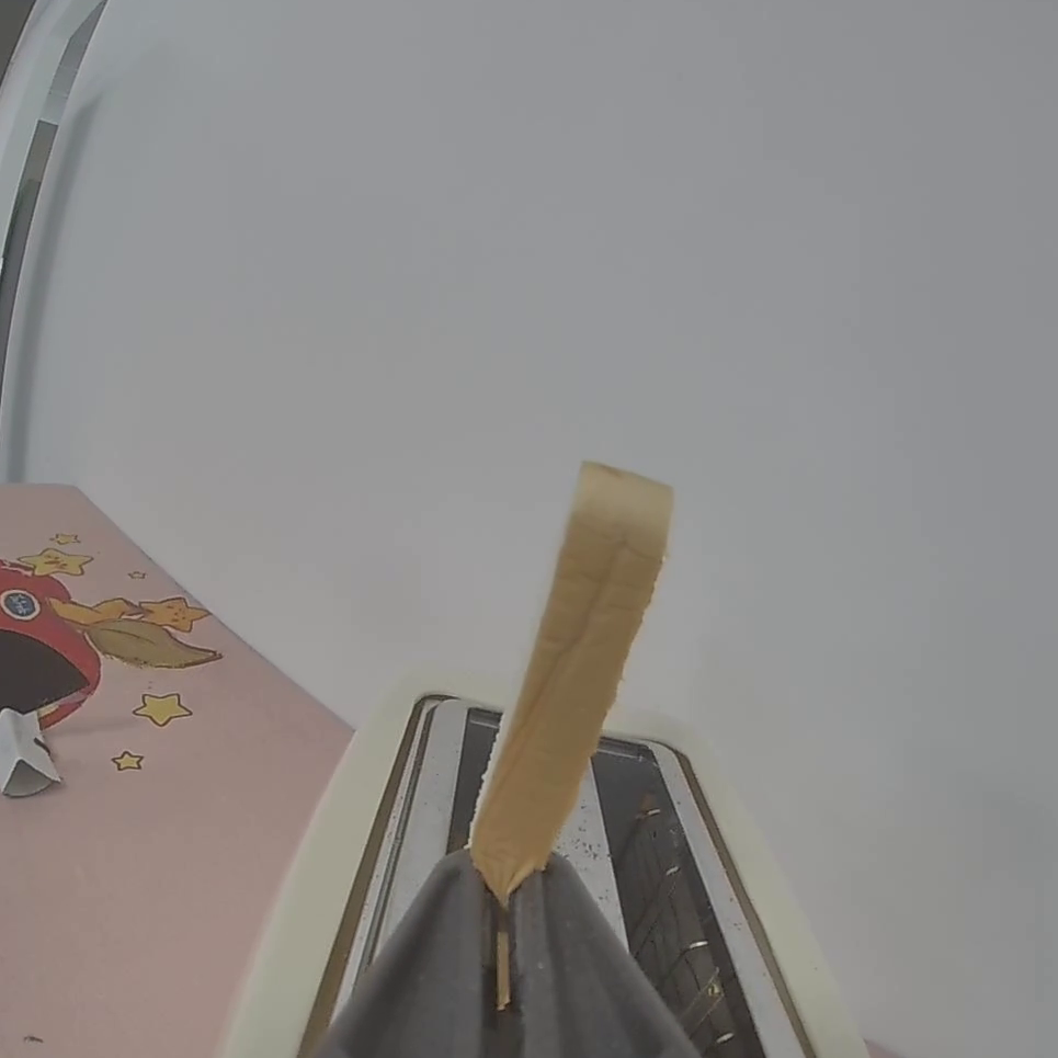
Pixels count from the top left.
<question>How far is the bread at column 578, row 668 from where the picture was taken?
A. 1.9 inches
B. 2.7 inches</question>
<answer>B.</answer>
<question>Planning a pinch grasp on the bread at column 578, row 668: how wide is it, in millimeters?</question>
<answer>11 millimeters</answer>
